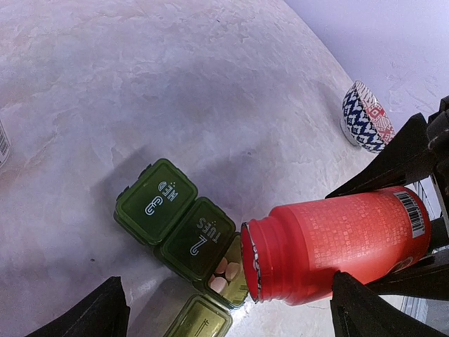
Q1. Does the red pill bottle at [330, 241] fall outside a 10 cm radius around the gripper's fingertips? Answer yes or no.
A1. No

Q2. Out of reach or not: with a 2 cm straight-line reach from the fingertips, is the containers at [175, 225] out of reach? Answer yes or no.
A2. Yes

